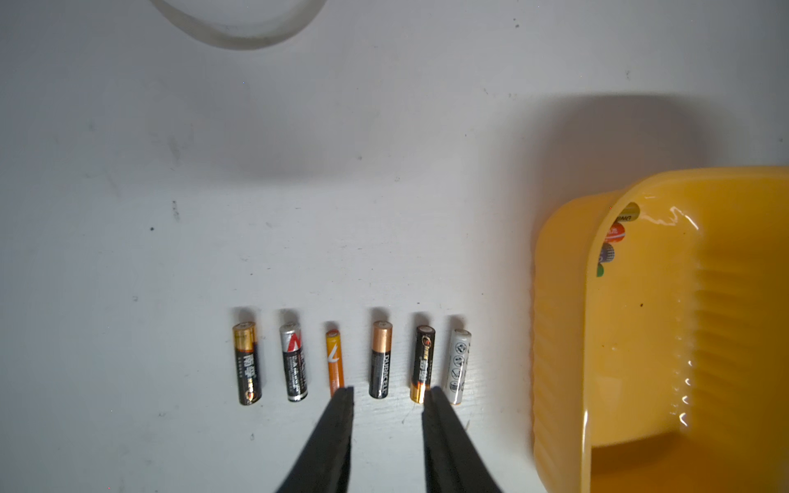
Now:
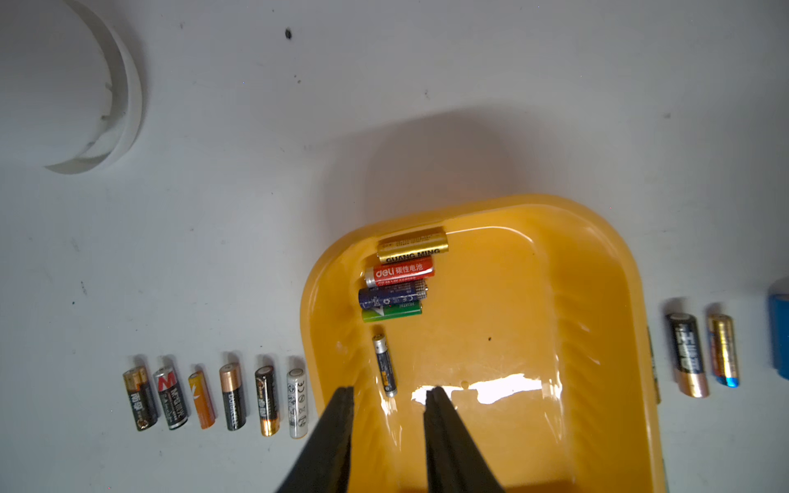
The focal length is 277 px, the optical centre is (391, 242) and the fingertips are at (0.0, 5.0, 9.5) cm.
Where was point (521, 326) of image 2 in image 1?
[667, 295]
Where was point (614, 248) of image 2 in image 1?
out of view
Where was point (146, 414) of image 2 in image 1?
[255, 383]
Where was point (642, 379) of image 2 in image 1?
out of view
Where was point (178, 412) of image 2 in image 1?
[304, 379]
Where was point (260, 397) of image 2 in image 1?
[422, 359]
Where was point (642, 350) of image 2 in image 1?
out of view
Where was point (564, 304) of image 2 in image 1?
[708, 278]
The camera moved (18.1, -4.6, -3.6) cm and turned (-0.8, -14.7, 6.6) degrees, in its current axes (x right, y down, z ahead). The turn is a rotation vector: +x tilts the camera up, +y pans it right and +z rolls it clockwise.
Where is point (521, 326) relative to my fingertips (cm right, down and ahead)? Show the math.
Match in image 1: (667, 295)
Lens distortion: small
Corrected for the turn = (667, 295) rotated by (0.8, 14.7, -6.6) degrees = (869, 261)
Parallax in x = 869 - 521 = 348 px
Pixels from centre = 869 - 391 = 478 px
Depth = (focal length · move right - pixels from centre · move ahead) / parallax = (277 · 18.1 - 478 · (-3.6)) / 348 = (5013.7 - (-1720.8)) / 348 = 6734.5 / 348 = 19.4 cm
Right of the camera ≈ 9.1 cm
Down from the camera ≈ 5.5 cm
From the fingertips = (right, down, depth) - fingertips = (9.1, 5.5, 19.4) - (0.0, 5.0, 9.5) = (9.1, 0.5, 9.9) cm
Between the fingers? no
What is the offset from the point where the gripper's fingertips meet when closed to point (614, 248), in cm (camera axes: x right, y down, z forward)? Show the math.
Match in image 1: out of view, so can't triangulate
Estimated depth ≈ 12.5 cm
Right of the camera = (x - centre x) · depth / focal length = (614 - 391) · 12.5 / 277 = 10.1 cm
Down from the camera = (y - centre y) · depth / focal length = (248 - 242) · 12.5 / 277 = 0.3 cm
From the fingertips = (right, down, depth) - fingertips = (10.1, 0.3, 12.5) - (0.0, 5.0, 9.5) = (10.1, -4.7, 3.0) cm
Between the fingers? no
